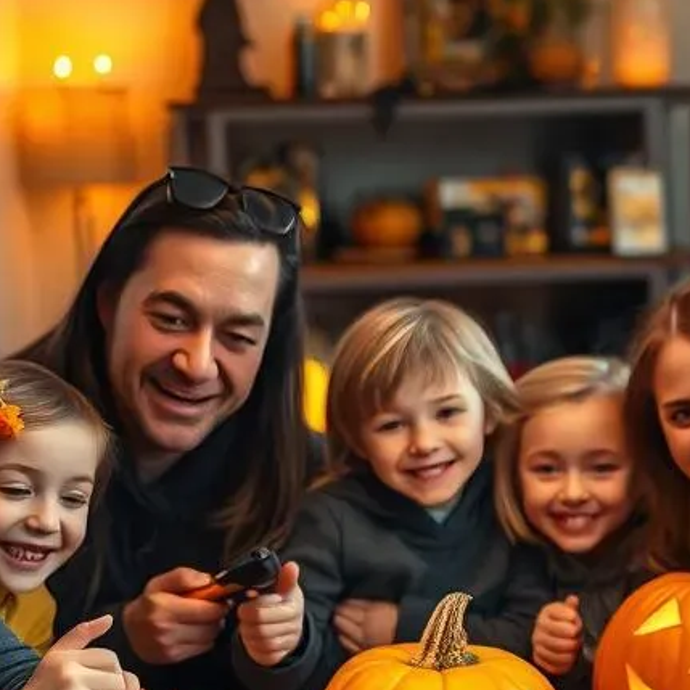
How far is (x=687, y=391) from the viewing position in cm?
224

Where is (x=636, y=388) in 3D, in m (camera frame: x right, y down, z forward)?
(0.37, 0.05, 2.34)

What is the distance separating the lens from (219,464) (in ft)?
8.46

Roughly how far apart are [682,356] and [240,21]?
15.5 feet

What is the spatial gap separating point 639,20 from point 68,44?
2.07 metres

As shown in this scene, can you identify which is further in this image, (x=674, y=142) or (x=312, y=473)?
(x=674, y=142)

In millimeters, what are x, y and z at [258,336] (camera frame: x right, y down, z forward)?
(-115, -10, 2519)

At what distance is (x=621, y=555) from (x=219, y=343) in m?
0.60

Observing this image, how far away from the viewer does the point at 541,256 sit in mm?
6345

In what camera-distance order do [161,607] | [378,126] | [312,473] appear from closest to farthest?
[161,607], [312,473], [378,126]

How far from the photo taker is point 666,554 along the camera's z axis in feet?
7.64

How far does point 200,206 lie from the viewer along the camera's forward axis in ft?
8.19

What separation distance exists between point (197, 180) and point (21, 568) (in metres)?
0.60

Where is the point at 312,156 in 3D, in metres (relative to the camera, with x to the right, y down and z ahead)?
(-0.11, -0.65, 6.64)

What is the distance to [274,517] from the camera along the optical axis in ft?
8.27

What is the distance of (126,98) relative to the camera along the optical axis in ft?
21.9

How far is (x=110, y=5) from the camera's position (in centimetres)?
697

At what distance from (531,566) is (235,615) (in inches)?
15.8

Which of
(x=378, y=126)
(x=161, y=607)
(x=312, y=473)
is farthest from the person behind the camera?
(x=378, y=126)

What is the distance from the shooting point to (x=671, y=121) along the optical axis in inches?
263

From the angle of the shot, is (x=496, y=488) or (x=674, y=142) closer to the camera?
(x=496, y=488)

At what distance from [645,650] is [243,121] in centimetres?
464
